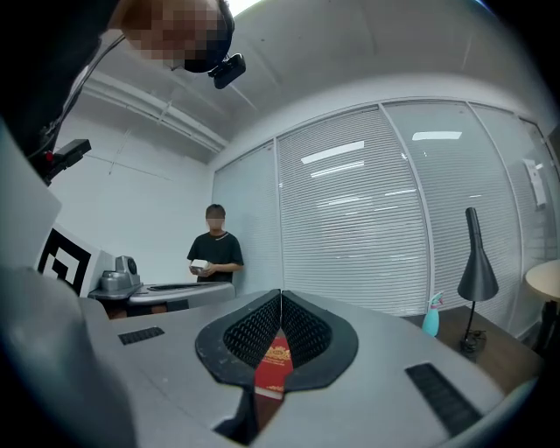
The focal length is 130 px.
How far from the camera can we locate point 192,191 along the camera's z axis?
1.668 metres

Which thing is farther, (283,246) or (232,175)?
(232,175)

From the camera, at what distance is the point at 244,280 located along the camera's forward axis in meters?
1.296

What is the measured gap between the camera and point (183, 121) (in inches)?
45.52

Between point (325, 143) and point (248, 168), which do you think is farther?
point (248, 168)

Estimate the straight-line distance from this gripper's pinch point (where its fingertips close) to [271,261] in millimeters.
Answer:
1097

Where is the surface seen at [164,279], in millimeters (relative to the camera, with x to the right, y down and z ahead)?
(-1369, 642, 1179)

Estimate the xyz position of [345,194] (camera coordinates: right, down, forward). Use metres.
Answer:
(0.467, -0.220, 0.900)

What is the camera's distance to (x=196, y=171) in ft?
5.721

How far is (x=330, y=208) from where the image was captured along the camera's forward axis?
3.106 feet

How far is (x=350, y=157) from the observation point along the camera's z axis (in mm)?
898

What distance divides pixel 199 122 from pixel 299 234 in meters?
2.378

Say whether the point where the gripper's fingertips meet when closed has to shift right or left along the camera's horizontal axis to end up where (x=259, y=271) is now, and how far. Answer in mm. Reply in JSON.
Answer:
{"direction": "left", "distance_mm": 202}

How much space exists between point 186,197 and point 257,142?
1203 millimetres

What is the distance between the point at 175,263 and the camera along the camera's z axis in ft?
4.360

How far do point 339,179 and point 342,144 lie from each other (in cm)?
32.3

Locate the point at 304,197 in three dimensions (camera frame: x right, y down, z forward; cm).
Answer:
(19.5, -22.5, 106.4)

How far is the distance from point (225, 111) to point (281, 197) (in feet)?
6.273

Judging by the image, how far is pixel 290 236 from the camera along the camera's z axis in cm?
109.2

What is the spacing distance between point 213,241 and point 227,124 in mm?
1967

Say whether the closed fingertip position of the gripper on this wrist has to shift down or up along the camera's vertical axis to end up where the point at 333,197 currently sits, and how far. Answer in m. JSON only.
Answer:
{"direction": "up", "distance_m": 0.258}

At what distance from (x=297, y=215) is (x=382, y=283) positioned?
802 mm

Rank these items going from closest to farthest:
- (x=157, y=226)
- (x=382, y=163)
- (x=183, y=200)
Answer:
(x=382, y=163) → (x=157, y=226) → (x=183, y=200)

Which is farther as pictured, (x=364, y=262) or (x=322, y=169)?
(x=322, y=169)

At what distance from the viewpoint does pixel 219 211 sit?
1182 mm

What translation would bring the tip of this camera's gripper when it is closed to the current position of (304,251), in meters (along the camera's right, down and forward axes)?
(0.185, 0.158, 0.907)

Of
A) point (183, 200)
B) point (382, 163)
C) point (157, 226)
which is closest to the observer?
point (382, 163)
